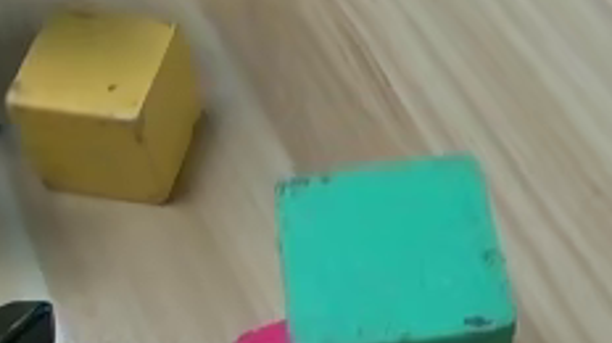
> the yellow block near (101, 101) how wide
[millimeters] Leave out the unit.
56
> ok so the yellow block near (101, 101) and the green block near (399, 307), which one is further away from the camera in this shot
yellow block
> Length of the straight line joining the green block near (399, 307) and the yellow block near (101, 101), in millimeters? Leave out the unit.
124
